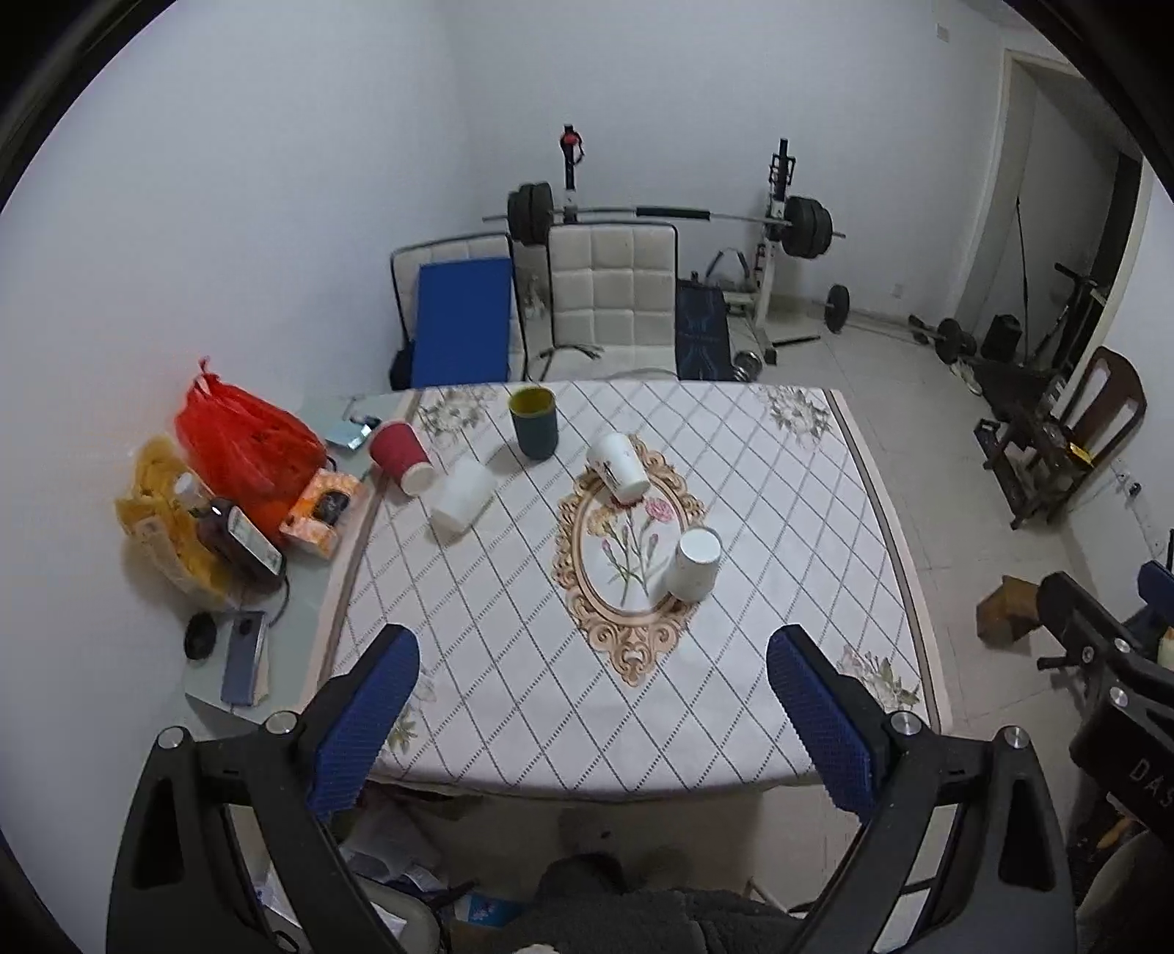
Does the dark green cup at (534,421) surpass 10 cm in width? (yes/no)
No

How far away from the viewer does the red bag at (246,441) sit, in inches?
22.6 in

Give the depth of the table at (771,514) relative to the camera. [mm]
650 mm

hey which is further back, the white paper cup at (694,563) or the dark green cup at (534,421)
The dark green cup

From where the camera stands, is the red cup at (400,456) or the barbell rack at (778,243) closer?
The red cup

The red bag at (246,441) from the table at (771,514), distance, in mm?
853 mm

